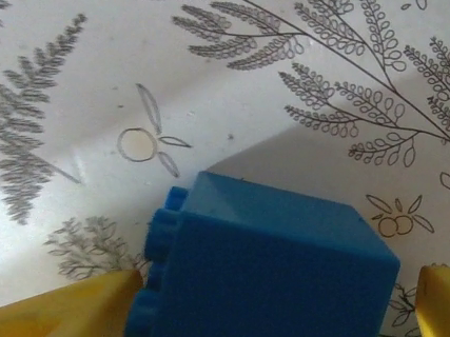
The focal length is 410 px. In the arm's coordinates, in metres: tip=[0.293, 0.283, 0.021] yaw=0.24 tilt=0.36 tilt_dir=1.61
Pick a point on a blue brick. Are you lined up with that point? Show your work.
Blue brick: at (263, 291)
Where the gripper would land: (282, 289)
Offset right in the picture ≈ -0.006 m
Offset up in the picture ≈ 0.010 m
Picture right, in the arm's axes = (cos(yaw), sin(yaw)) = (cos(0.24), sin(0.24)) = (0.971, 0.238)
Picture up, in the arm's axes = (-sin(yaw), cos(yaw)) = (-0.238, 0.971)
Move = offset right × picture right + offset up × picture up = -0.006 × (0.971, 0.238) + 0.010 × (-0.238, 0.971) = (-0.008, 0.008) m
Goal = tip + move = (0.293, 0.283) + (-0.008, 0.008) = (0.285, 0.291) m
Length of the move = √((-0.008)² + 0.008²) = 0.011 m
Lined up (within 0.02 m)? 0.011 < 0.02, so yes
